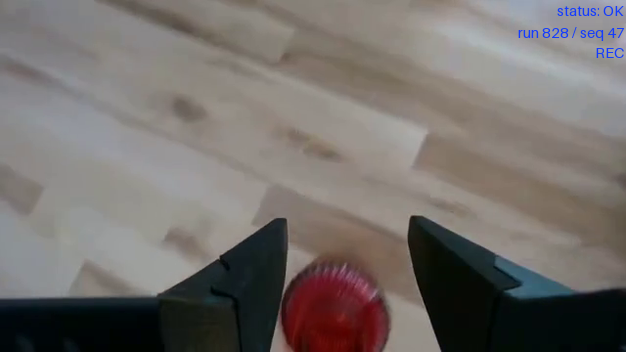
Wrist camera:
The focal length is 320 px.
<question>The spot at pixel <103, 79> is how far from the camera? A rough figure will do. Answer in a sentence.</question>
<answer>The spot at pixel <103, 79> sits 0.30 m from the camera.</answer>
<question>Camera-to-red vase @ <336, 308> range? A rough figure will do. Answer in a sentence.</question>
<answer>The distance between the lens and the red vase @ <336, 308> is 0.16 m.</answer>
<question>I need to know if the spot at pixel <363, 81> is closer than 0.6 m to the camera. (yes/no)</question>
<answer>yes</answer>
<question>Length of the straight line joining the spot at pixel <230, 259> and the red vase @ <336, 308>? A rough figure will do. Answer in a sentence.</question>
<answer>From the spot at pixel <230, 259> to the red vase @ <336, 308> it is 0.10 m.</answer>
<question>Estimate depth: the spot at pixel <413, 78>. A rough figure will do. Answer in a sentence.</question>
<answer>The spot at pixel <413, 78> appears at a camera distance of 0.27 m.</answer>
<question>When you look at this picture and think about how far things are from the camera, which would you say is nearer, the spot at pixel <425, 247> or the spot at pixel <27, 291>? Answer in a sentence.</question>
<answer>Between the spot at pixel <27, 291> and the spot at pixel <425, 247>, the nearer to the camera turns out to be the spot at pixel <425, 247>.</answer>
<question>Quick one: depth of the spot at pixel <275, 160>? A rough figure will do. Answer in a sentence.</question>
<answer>The distance between the lens and the spot at pixel <275, 160> is 0.27 m.</answer>
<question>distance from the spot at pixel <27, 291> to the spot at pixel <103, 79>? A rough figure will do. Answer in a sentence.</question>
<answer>The spot at pixel <27, 291> and the spot at pixel <103, 79> are 0.20 m apart.</answer>
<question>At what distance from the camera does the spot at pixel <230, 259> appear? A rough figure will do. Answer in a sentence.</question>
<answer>The camera sees the spot at pixel <230, 259> at a depth of 0.07 m.</answer>
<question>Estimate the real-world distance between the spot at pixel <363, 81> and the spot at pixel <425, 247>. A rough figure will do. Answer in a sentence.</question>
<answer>The Euclidean distance from the spot at pixel <363, 81> to the spot at pixel <425, 247> measures 0.21 m.</answer>
